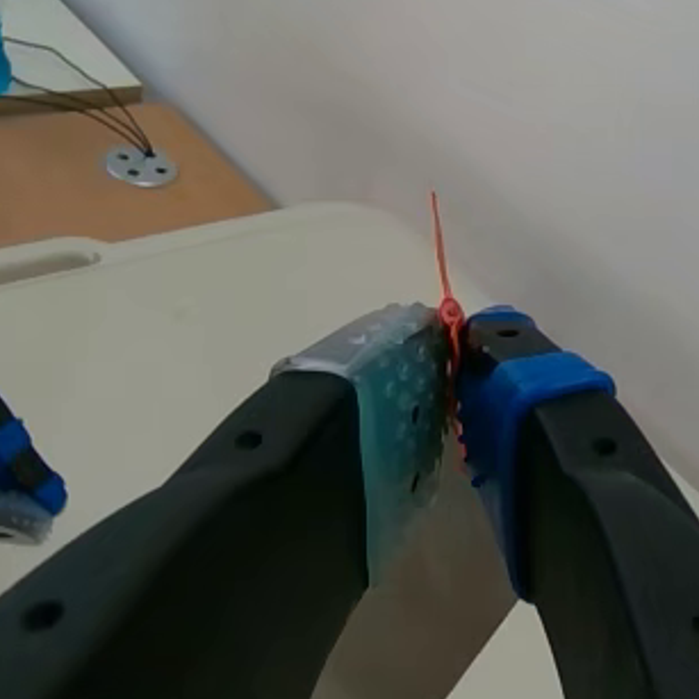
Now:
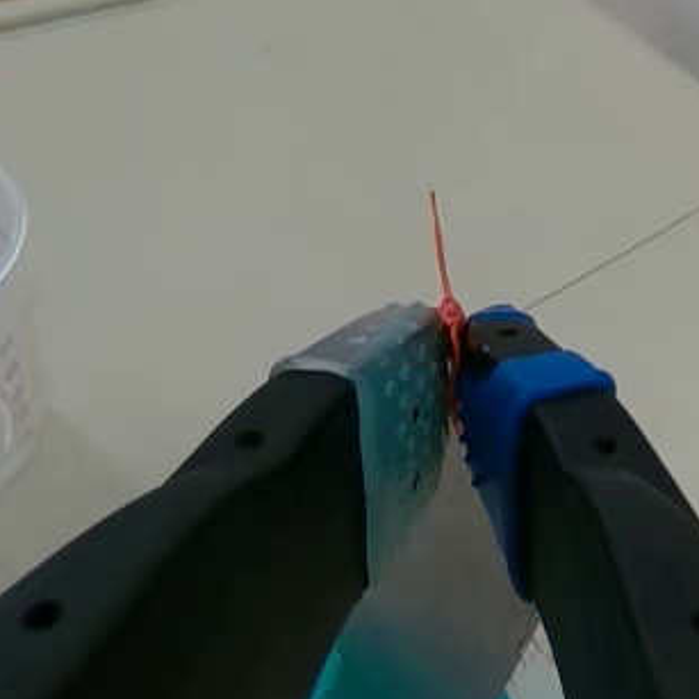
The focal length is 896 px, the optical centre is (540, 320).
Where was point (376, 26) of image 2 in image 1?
[277, 294]
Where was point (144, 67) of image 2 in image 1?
[73, 330]
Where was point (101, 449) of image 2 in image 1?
hidden
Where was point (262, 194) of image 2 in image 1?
[166, 454]
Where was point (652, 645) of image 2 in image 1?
on the gripper
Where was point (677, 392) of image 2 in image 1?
[501, 641]
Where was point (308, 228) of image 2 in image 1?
hidden
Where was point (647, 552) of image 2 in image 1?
on the gripper
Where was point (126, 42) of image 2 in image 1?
[59, 306]
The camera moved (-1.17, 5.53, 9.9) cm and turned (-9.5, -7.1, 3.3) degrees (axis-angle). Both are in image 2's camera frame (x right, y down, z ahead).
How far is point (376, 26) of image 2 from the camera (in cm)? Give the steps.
Match in image 1: (277, 294)
Lens distortion: small
Corrected for the turn = (277, 294) rotated by (9.5, 7.1, -3.3) degrees = (385, 158)
Disparity in y = 158 - 26 = 132 px
Pixels from centre = 158 - 320 = -162 px
Depth = (focal length · move down - pixels from centre · move ahead) / disparity = (896 · 5.53 - (-162) · 9.9) / 132 = (4954.88 - (-1603.8)) / 132 = 6558.68 / 132 = 49.7 cm
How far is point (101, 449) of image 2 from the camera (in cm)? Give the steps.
Match in image 1: hidden, so can't triangulate
Depth ≈ 29.4 cm
